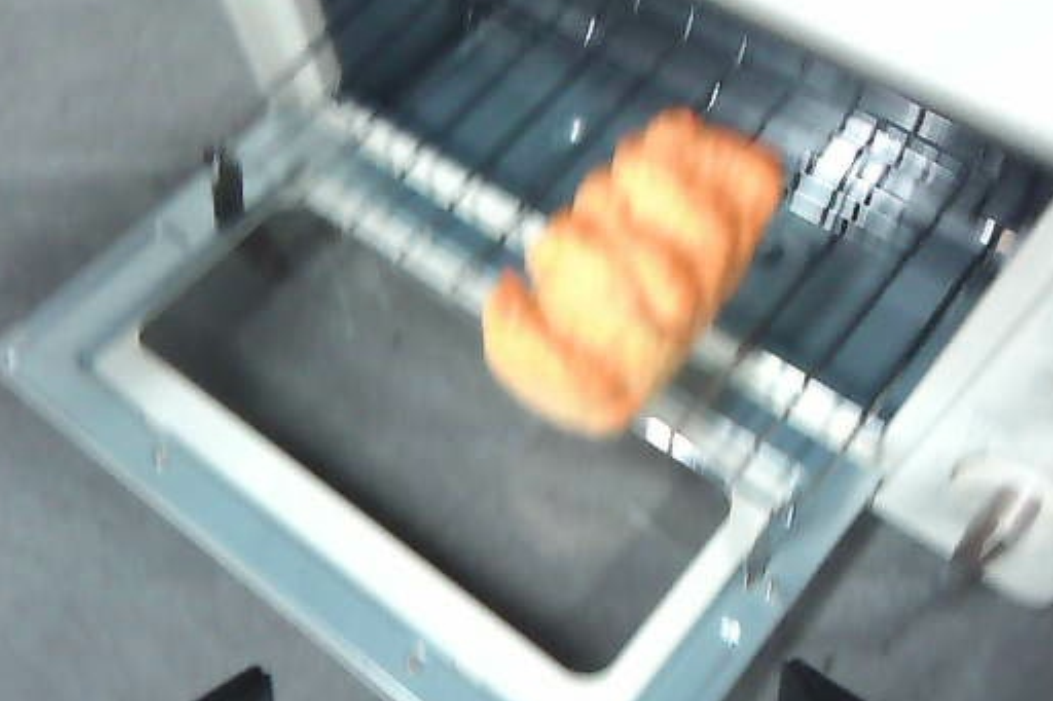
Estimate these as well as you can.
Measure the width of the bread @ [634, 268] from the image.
5.3 cm
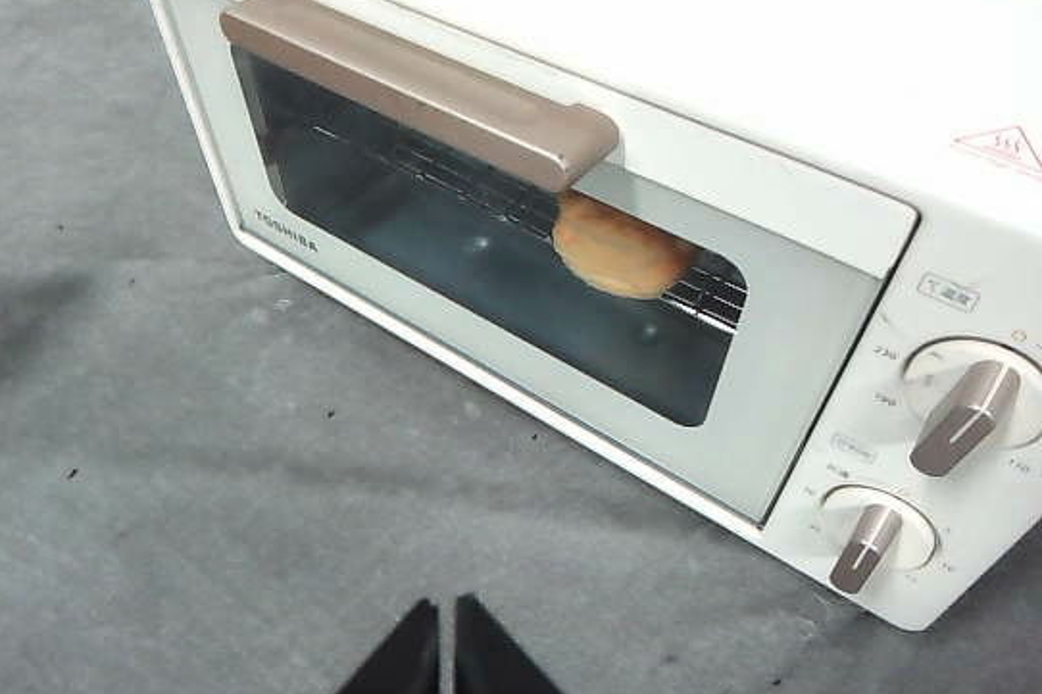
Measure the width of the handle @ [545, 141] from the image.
2.3 cm
